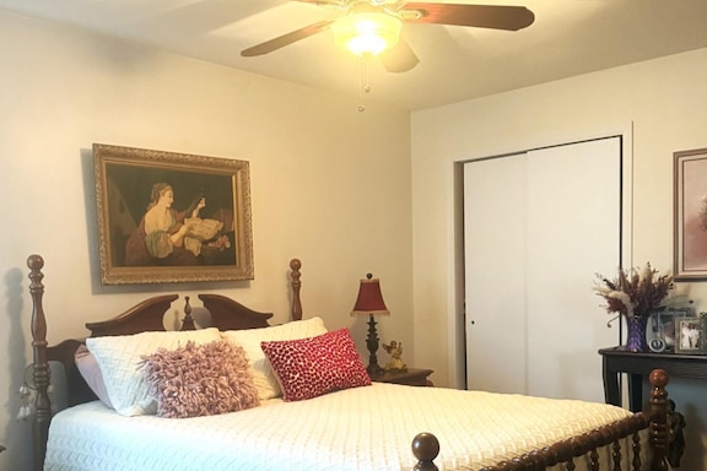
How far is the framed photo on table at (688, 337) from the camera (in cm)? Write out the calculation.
Edge pixels: (688, 317), (688, 353)
Actual size ≈ 20.0 cm
Apparent size = 353 − 317 = 36 px
Focal length ≈ 710 px
Distance = focal length × actual size ÷ apparent size = 710 × 20.0 ÷ 36 = 394.4 cm
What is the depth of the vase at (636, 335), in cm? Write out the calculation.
Edge pixels: (636, 315), (636, 352)
Actual size ≈ 20.9 cm
Apparent size = 352 − 315 = 37 px
Distance = focal length × actual size ÷ apparent size = 710 × 20.9 ÷ 37 = 401.1 cm
